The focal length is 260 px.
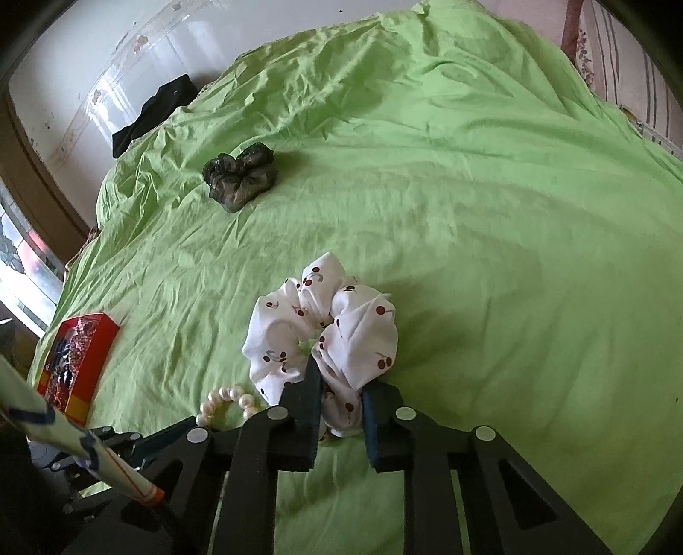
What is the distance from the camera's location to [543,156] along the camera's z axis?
0.479ft

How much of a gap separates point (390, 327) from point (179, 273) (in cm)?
23.9

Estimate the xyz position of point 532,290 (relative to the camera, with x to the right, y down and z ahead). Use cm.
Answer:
(10.2, -0.2, 10.9)

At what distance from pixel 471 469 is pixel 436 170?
0.722ft

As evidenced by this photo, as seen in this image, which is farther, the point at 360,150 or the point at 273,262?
the point at 360,150

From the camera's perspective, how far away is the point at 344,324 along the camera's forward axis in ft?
0.344

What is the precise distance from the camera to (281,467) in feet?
0.212

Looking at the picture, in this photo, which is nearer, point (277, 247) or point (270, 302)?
point (270, 302)

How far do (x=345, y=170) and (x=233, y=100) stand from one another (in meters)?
0.255

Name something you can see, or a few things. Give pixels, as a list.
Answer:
- open red box [81,363]
- bracelet [230,394]

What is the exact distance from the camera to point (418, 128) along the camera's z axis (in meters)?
0.233

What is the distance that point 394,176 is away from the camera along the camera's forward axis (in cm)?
21.6

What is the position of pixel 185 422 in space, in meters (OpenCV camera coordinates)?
(-0.095, 0.081, 0.131)

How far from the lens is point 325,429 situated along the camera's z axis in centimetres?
10.5

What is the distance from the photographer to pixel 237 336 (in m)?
0.169

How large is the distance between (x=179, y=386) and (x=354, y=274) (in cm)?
14.8

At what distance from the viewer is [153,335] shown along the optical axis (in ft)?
0.653
